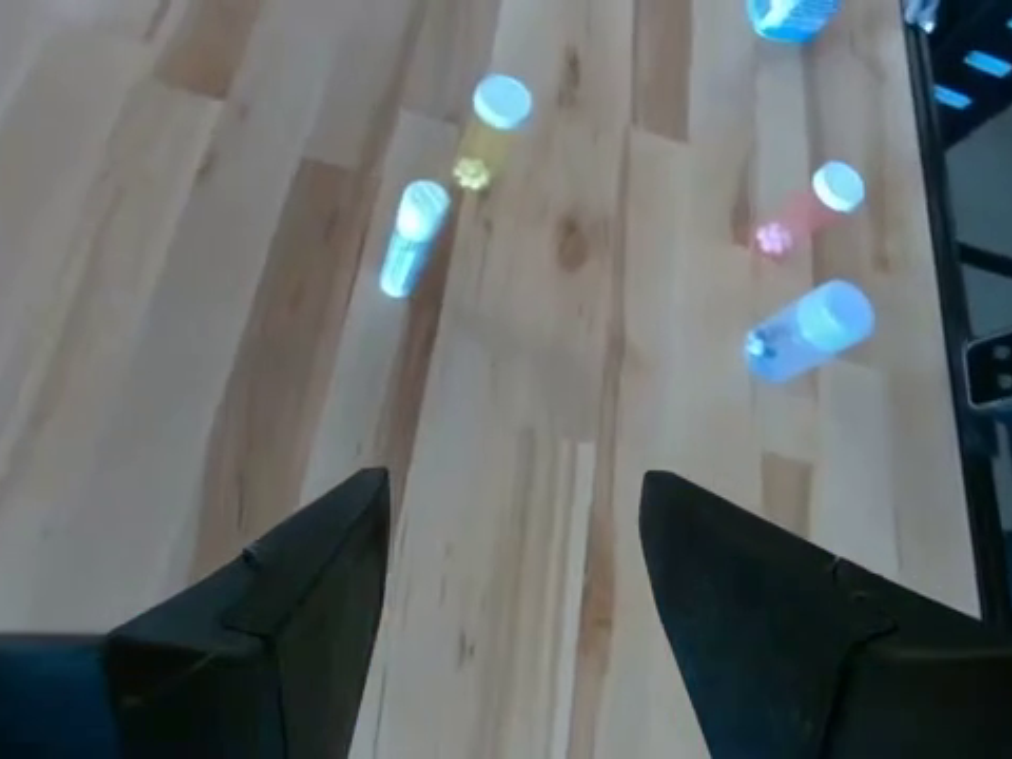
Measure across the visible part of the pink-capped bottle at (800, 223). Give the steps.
Physical span ~ 6.4 cm
Edge pixels: (768, 254), (855, 172)
Apparent span = sqrt((855 - 768)**2 + (254 - 172)**2) = 120 px
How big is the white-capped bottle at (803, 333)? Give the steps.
Physical span ~ 6.8 cm
Edge pixels: (748, 365), (868, 298)
Apparent span = sqrt((868 - 748)**2 + (365 - 298)**2) = 137 px
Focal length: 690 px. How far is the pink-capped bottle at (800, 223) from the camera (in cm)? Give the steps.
Distance = focal length * physical span / apparent span = 690 * 6.4 / 120 = 36.8 cm
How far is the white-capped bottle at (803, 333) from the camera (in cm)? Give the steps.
Distance = focal length * physical span / apparent span = 690 * 6.8 / 137 = 34.2 cm
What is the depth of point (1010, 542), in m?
0.369
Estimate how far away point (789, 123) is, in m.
0.453
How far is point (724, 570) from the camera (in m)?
0.081
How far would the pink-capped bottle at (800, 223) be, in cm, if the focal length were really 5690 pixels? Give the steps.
Distance = focal length * physical span / apparent span = 5690 * 6.4 / 120 = 303.5 cm
